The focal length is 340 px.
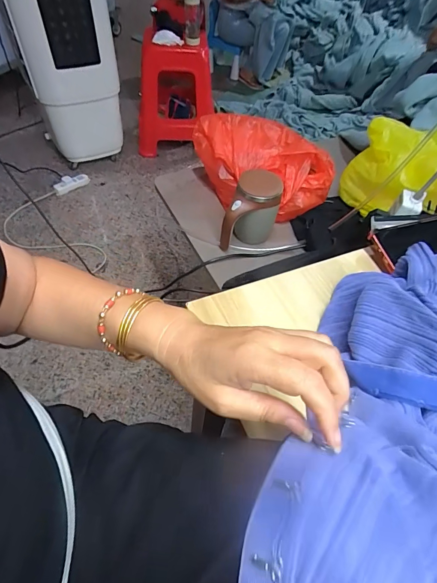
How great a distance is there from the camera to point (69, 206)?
1.53m

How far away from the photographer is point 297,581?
0.18 m

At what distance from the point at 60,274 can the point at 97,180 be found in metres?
1.52

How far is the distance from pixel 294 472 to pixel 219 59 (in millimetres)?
2889

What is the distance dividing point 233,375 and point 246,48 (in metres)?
2.73

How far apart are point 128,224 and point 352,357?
1332 mm

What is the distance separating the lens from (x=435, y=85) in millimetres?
853

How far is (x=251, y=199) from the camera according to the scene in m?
0.65

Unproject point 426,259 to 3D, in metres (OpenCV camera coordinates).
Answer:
(0.250, -0.039, 0.412)

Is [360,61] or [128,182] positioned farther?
[360,61]

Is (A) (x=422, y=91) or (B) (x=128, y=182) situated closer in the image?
(A) (x=422, y=91)

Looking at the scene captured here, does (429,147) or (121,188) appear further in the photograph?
(121,188)

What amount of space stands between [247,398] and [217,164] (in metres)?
0.66

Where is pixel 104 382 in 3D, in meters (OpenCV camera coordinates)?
(-0.365, 0.290, 1.094)

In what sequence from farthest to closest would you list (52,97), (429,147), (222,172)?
1. (52,97)
2. (222,172)
3. (429,147)

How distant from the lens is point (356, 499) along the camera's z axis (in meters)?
0.19

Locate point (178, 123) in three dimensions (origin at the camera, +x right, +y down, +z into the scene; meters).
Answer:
(-0.198, -0.838, 1.707)

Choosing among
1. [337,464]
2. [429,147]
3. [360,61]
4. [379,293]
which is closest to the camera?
[337,464]

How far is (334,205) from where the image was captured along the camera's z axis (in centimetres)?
82.6

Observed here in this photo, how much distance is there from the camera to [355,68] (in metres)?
2.28

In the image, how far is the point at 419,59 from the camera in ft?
6.36

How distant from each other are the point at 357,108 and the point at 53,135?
183.9 centimetres

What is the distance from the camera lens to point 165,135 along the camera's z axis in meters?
1.76
